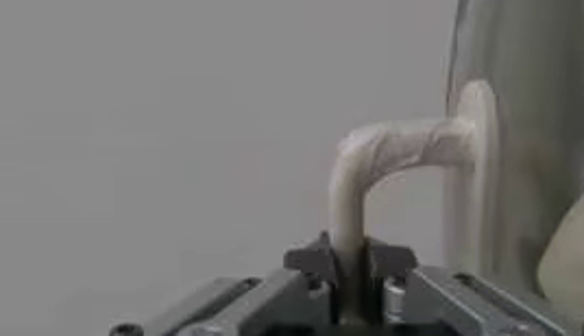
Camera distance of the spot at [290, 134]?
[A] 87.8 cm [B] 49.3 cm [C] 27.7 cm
B
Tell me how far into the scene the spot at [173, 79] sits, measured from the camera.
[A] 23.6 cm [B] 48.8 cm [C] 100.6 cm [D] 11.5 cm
B
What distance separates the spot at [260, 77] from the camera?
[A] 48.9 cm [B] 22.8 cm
A
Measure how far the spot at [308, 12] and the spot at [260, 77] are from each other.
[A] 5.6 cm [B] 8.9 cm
A
